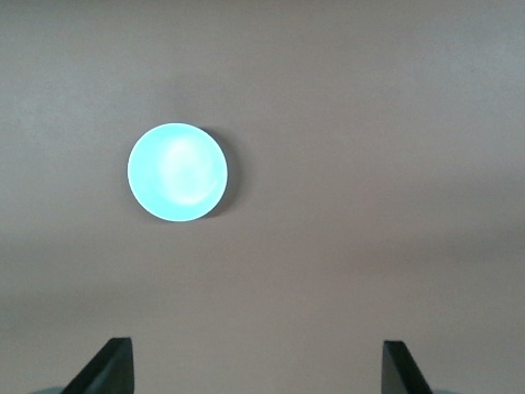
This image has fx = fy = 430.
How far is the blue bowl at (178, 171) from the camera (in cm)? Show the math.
Physical size ≈ 12.4 cm
Opposite edges: (128, 172), (228, 172)
Size in the image = 228 − 128 = 100 px
Depth = focal length × physical size / size in the image = 430 × 12.4 / 100 = 53.3 cm
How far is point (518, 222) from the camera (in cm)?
57.3
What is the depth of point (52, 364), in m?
0.59
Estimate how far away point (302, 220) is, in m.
0.57
